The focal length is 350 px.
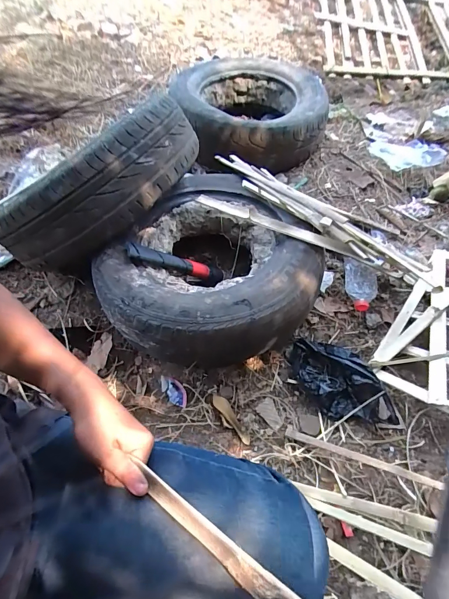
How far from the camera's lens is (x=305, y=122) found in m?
1.40

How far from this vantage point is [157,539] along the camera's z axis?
0.32m

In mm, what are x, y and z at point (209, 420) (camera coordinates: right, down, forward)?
(-35, 278, 809)

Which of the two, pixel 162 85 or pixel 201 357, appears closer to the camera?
pixel 201 357

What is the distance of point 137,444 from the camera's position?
373 millimetres

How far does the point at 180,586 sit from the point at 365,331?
0.79 meters

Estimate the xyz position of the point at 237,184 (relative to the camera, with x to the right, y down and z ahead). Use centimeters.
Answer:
(3.9, -35.8, 109.6)

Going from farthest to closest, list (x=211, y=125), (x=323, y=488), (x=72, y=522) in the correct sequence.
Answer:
(x=211, y=125), (x=323, y=488), (x=72, y=522)

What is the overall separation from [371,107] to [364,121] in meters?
0.28

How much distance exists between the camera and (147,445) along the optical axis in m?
0.38

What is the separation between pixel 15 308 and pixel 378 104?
2256 mm

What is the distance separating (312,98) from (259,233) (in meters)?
0.98

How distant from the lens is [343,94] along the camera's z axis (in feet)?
6.86

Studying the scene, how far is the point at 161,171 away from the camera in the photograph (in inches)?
35.47

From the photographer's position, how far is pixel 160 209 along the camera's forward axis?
1061mm

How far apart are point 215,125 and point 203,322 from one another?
0.97 meters

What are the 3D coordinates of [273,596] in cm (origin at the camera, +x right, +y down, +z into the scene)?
(3.7, 22.0, 26.1)

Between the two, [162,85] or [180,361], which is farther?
[162,85]

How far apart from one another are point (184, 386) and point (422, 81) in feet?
7.73

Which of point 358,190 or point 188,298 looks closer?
point 188,298

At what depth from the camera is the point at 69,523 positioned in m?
0.36

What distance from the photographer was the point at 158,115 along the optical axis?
92.5cm

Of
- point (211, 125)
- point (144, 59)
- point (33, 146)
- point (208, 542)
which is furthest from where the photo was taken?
point (144, 59)
